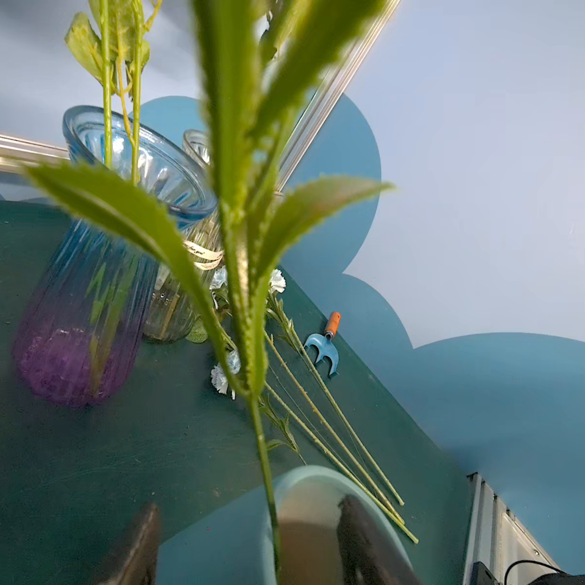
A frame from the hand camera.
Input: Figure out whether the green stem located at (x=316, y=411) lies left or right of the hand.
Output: Right
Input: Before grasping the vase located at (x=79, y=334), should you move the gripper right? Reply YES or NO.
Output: NO
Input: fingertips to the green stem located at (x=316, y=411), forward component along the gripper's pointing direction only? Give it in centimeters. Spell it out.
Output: Thirty-one centimetres
